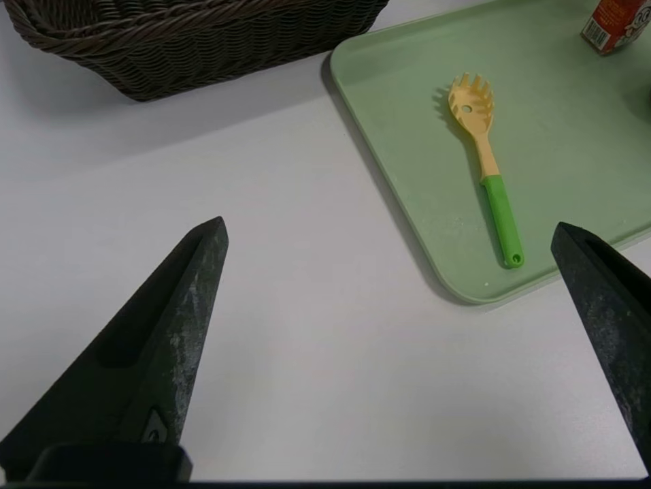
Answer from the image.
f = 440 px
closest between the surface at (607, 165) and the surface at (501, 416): the surface at (501, 416)
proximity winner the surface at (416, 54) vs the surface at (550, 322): the surface at (550, 322)
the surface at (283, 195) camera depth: 13.9 inches
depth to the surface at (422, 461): 10.9 inches
